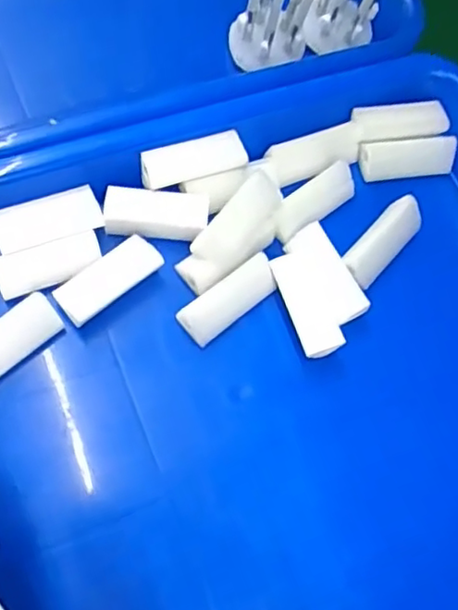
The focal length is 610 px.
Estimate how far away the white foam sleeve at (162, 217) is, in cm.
26.8
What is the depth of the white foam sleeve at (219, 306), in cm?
26.3
